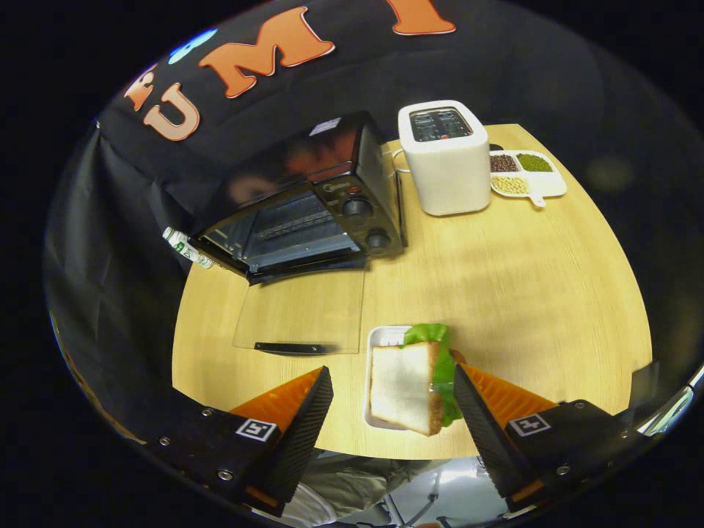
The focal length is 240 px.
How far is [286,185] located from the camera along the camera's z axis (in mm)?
270

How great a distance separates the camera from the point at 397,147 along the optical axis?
0.546 m

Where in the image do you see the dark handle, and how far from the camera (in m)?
(293,349), 0.345 m

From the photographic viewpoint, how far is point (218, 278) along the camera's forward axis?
0.606 m

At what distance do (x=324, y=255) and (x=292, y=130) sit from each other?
0.517 m

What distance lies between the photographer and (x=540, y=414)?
0.053 m

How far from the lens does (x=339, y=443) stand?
0.907ft

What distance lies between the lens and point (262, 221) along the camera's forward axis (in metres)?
0.502

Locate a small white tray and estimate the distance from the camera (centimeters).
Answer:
(378, 339), 31.1 centimeters

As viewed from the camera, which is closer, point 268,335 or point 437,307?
point 437,307

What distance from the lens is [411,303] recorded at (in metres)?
0.331

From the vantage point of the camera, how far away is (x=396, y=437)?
248 millimetres

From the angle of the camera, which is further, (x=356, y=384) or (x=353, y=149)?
(x=356, y=384)

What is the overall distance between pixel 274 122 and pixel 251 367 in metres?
0.743

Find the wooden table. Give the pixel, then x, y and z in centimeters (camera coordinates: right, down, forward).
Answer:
[535,293], at (24.2, 4.4, 25.0)

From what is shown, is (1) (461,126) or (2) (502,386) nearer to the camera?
(2) (502,386)

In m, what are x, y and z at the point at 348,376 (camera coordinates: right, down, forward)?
(-0.010, 0.191, 0.322)

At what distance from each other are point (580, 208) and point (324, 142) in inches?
17.01

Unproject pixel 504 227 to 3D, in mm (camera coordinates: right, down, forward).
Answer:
(232, -68, 312)

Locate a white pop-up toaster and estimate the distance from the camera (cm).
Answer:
[444,158], 27.2 cm

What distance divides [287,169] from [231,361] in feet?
1.505

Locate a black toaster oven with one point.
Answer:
(322, 198)
